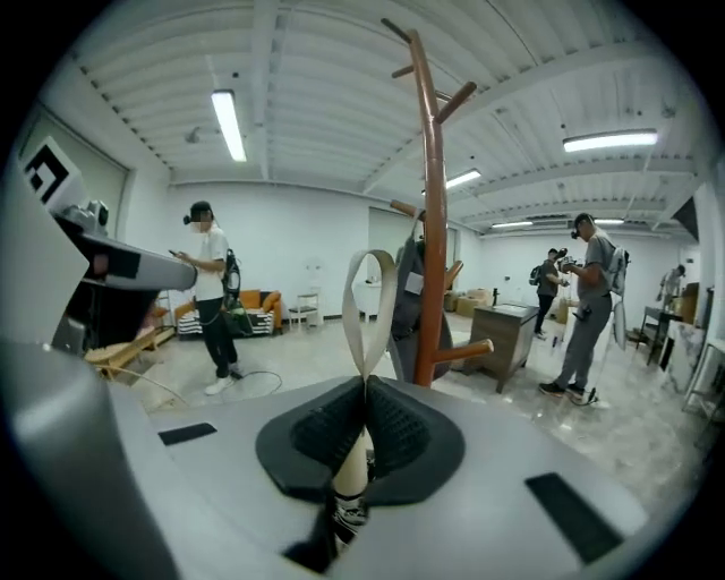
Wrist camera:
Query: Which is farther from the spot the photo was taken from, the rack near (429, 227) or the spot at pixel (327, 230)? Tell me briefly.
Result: Looks like the spot at pixel (327, 230).
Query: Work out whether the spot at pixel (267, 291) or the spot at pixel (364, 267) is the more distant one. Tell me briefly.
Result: The spot at pixel (364, 267) is farther.
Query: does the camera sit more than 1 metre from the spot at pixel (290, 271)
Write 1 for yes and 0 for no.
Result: 1
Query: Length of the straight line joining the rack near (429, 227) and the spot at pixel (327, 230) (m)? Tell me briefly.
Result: Straight line: 4.10 metres.
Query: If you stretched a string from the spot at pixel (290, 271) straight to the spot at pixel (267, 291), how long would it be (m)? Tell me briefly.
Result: Straight line: 0.67 metres.
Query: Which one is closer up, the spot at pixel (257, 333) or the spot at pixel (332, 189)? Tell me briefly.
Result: The spot at pixel (257, 333) is nearer.
